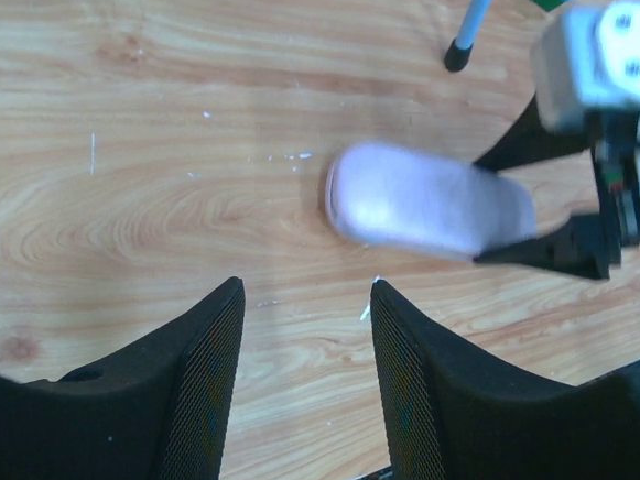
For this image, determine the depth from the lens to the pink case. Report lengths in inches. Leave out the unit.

11.9

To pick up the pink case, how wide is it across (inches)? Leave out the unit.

2.6

